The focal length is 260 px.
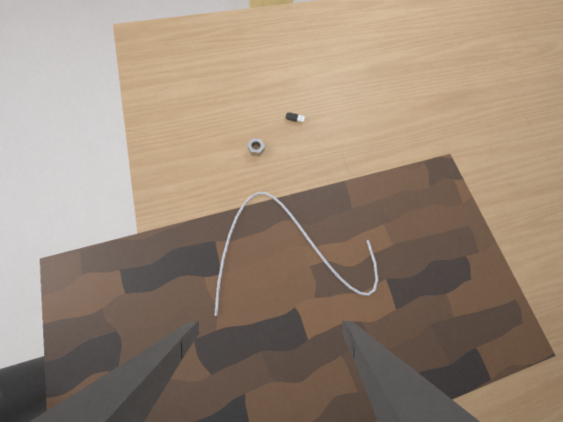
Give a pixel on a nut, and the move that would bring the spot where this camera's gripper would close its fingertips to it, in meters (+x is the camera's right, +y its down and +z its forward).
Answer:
(256, 143), offset (-0.038, -0.176, 0.320)

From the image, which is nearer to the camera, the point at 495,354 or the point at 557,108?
the point at 495,354

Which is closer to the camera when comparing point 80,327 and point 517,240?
point 80,327

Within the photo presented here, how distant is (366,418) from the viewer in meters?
0.35

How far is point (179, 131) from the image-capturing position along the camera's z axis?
458mm

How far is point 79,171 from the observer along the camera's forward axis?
1375 millimetres

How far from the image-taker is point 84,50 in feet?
5.25

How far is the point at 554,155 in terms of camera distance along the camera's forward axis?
1.651 ft

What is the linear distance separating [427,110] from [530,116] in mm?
214

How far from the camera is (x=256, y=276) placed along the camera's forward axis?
0.40m

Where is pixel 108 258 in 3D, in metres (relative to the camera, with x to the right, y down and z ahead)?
(-0.254, 0.070, 0.387)

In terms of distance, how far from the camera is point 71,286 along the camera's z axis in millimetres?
373

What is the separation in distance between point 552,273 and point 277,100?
21.71 inches

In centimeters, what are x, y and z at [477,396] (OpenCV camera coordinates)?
(27.5, 26.1, 37.1)

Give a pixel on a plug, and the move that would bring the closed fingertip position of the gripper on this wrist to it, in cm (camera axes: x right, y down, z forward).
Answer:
(295, 117), offset (3.0, -22.8, 33.8)

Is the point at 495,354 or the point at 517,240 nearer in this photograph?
the point at 495,354

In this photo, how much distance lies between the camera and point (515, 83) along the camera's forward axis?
550mm

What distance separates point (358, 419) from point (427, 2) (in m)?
0.83

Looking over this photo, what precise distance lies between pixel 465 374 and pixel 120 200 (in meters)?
1.48
